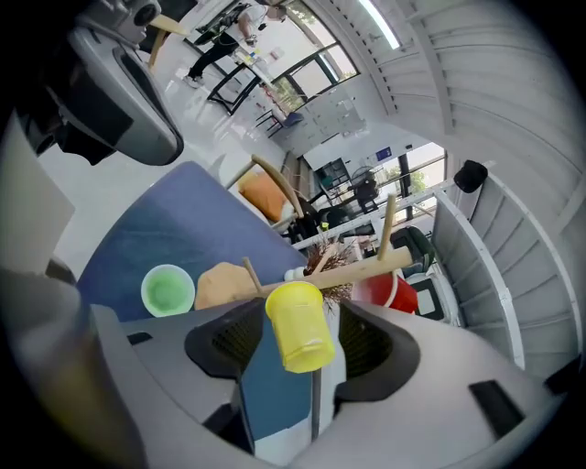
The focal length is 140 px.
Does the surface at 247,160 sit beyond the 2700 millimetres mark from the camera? no
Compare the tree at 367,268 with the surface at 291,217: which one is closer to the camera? the tree at 367,268
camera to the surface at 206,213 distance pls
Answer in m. around 0.299 metres
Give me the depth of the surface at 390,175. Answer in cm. around 381.6 centimetres
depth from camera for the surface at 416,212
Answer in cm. around 461.5 centimetres
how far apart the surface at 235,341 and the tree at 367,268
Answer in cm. around 13.4 centimetres
